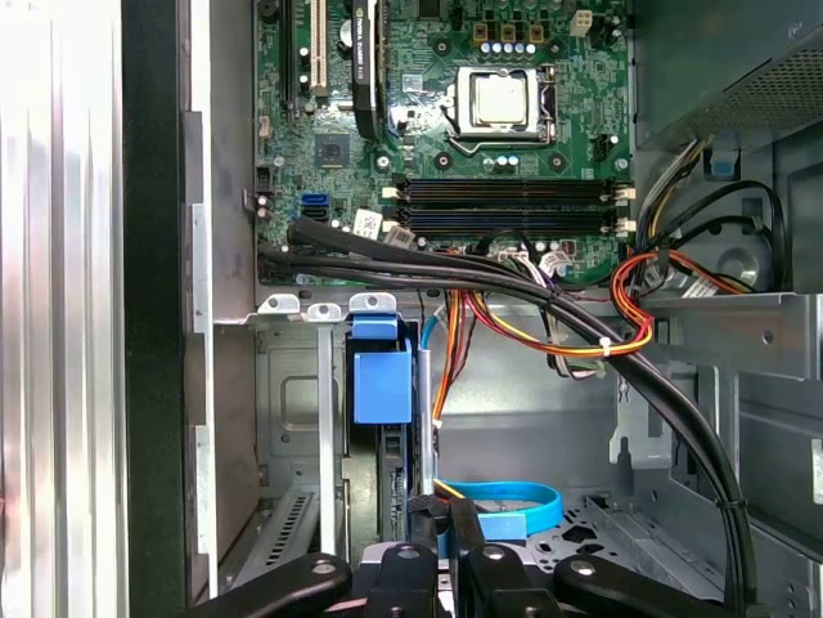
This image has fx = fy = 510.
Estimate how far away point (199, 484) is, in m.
0.17
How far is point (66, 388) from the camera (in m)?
0.33
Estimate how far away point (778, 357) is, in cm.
21.0
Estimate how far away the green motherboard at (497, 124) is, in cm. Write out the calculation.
Physical size ≈ 24.1 cm
Edge pixels: (257, 124), (628, 124)
Size in the image = 628 - 257 = 371 px
Distance from the camera = focal length × physical size / size in the image = 510 × 24.1 / 371 = 33.1 cm
